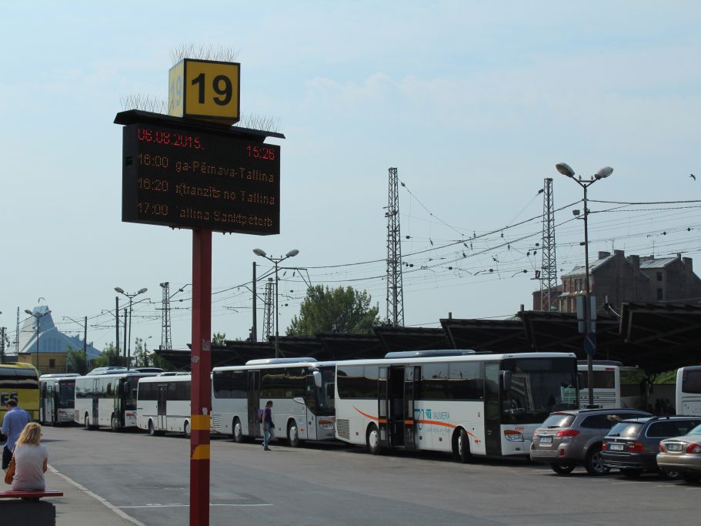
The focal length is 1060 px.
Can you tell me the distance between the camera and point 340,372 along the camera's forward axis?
37749 mm

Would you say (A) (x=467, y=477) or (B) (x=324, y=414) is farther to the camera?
(B) (x=324, y=414)

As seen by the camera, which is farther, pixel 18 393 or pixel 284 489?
pixel 18 393

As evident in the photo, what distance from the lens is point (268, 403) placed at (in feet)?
127

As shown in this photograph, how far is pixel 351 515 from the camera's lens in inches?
669

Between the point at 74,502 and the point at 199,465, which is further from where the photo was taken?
the point at 74,502

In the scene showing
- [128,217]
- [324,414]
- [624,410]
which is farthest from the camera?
[324,414]

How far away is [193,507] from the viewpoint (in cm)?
1119

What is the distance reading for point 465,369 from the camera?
3035cm

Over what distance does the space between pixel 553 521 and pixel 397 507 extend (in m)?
3.29

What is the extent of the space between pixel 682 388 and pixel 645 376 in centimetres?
893

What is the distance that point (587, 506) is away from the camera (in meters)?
18.0

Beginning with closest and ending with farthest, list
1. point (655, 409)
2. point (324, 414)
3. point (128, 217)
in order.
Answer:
1. point (128, 217)
2. point (324, 414)
3. point (655, 409)

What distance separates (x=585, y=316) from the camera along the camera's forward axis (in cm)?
3488

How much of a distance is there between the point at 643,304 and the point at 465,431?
9.96 m

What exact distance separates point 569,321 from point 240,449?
1341 cm

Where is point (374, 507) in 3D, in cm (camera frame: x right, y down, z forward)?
(41, 422, 1838)

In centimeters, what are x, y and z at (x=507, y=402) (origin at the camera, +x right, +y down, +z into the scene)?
(420, 372, 2849)

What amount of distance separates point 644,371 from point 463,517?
30.9m

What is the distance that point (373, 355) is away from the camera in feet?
204

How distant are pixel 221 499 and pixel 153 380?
33.6m

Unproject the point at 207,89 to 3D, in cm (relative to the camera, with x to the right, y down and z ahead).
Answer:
(-155, -187, 1147)

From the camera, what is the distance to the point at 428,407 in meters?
31.9
